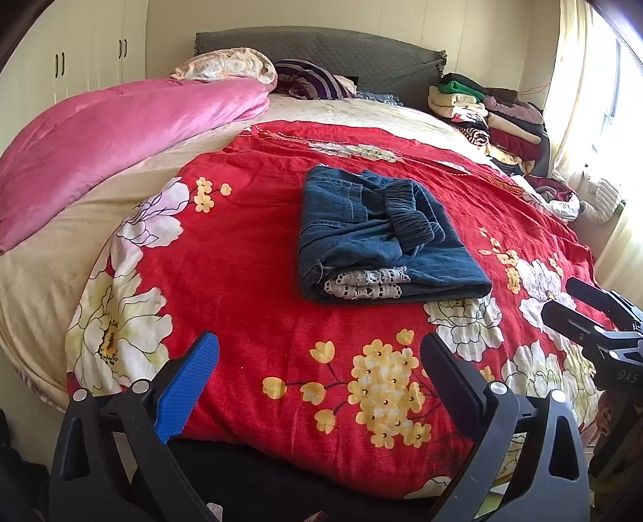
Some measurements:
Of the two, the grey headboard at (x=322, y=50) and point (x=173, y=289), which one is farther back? grey headboard at (x=322, y=50)
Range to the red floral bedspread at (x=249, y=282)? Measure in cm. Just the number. 21.2
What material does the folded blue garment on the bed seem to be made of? Denim
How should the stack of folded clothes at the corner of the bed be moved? Support it from underneath and keep it level so the layers don't slide apart.
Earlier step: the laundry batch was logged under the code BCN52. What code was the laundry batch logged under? BCN52
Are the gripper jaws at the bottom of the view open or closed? Open
